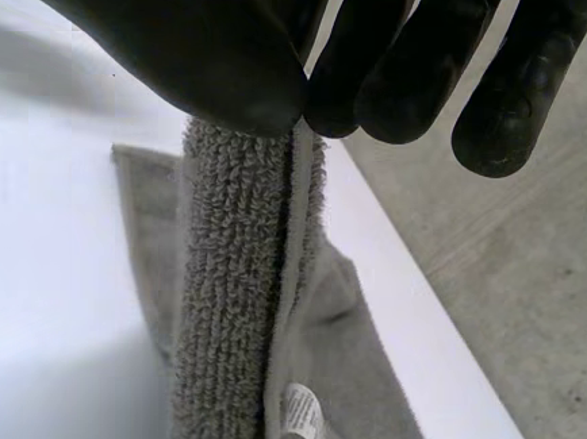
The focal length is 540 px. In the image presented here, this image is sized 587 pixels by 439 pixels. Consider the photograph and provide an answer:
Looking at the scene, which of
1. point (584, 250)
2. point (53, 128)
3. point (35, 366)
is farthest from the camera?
point (584, 250)

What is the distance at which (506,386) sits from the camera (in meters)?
0.62

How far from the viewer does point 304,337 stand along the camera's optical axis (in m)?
0.51

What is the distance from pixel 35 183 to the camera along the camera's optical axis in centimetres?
43.5

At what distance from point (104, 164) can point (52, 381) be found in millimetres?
216

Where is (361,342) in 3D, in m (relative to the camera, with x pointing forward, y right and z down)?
(0.540, 0.069, 0.122)

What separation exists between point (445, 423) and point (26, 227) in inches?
16.80

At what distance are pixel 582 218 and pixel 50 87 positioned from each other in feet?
1.86

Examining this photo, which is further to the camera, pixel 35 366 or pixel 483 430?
pixel 483 430

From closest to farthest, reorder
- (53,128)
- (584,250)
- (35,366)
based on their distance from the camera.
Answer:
(35,366)
(53,128)
(584,250)

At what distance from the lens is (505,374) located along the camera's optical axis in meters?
0.62

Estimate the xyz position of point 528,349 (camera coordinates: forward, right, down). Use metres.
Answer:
(0.605, 0.269, 0.148)

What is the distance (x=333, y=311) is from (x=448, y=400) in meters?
0.16

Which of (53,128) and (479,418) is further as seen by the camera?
(479,418)

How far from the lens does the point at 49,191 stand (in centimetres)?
44.0

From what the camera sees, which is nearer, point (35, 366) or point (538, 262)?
point (35, 366)

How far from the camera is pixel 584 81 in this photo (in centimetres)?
57.3

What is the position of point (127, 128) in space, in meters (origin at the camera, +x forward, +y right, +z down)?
(0.545, -0.167, -0.092)

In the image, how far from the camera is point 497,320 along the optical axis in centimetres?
63.1

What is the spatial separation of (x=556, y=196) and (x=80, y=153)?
1.651 feet

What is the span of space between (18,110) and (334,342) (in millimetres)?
355

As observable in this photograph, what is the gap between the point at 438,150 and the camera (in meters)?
0.69

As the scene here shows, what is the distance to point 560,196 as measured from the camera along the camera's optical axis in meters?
0.59
